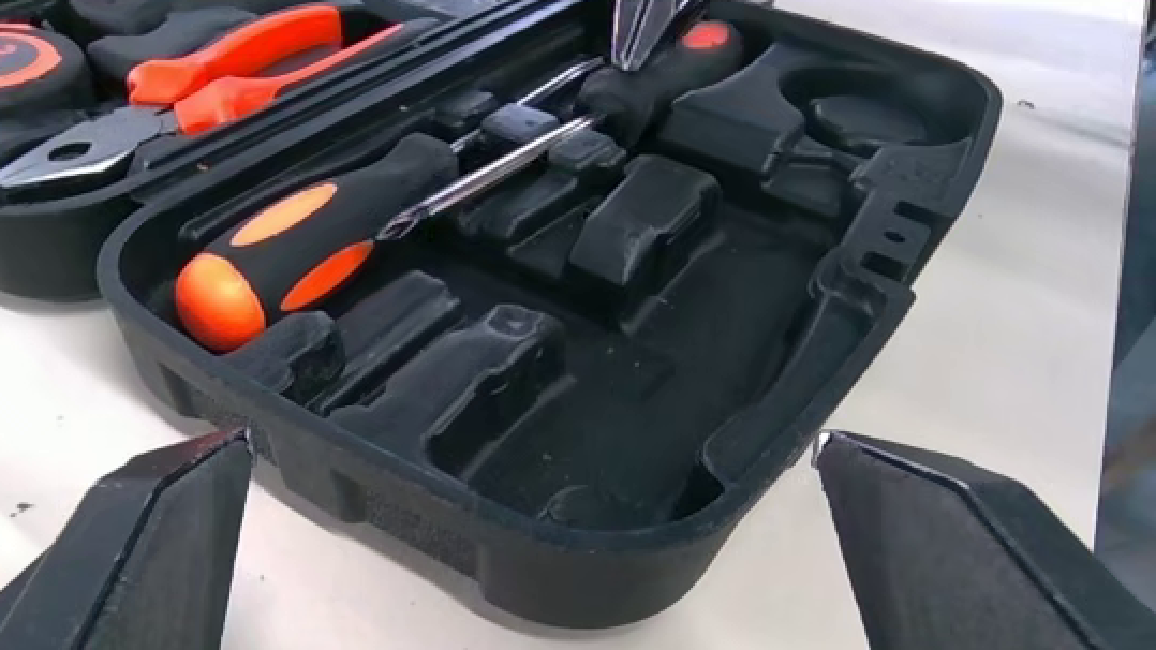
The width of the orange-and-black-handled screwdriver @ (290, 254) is 2 cm.
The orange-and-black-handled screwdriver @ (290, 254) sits 18 cm from the camera.
